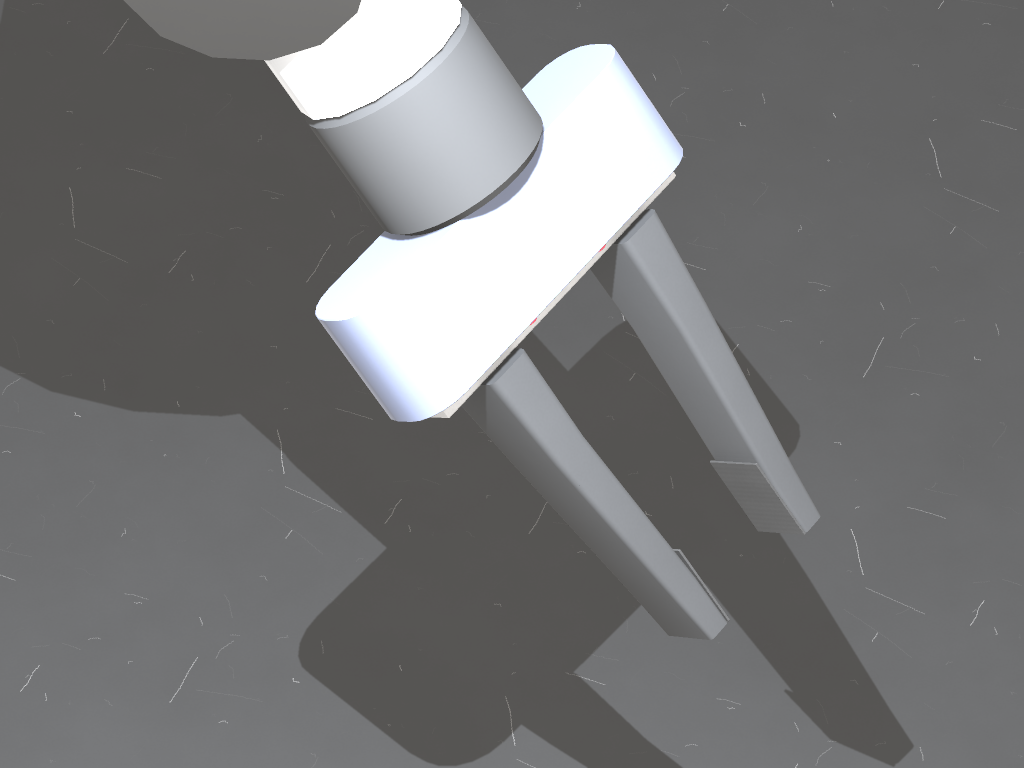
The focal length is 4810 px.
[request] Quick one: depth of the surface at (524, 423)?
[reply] 1.46 meters
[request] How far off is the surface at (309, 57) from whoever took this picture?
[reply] 1.41 meters
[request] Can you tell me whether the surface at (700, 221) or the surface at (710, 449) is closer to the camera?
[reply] the surface at (710, 449)
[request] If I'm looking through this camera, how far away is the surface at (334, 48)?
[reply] 1.41 meters
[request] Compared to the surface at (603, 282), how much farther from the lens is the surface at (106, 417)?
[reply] 0.30 meters
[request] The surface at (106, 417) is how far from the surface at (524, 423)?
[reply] 0.38 meters
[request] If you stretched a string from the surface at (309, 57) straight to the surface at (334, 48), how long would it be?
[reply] 0.01 meters
